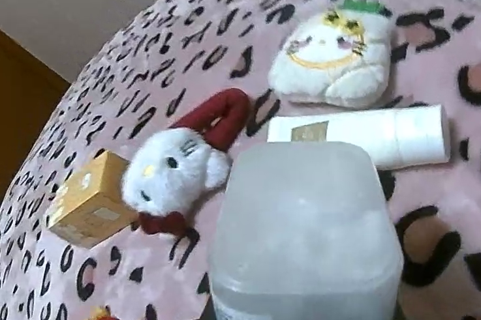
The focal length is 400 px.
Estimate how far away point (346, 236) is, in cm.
8.4
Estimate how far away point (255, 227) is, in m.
0.086
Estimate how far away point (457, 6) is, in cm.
22.6
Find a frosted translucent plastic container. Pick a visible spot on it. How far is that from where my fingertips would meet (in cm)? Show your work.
Where the fingertips would meet: at (304, 294), depth ≈ 12.9 cm
Frosted translucent plastic container: at (307, 287), depth ≈ 7.6 cm
Ahead = object depth - fingertip depth = 7.6 - 12.9 = -5.3 cm
Right of the fingertips ≈ 0.0 cm
Down from the fingertips ≈ -1.7 cm
Straight-line distance = √(ahead² + right² + down²) = √((-5.3)² + 0.0² + (-1.7)²) = 5.6 cm
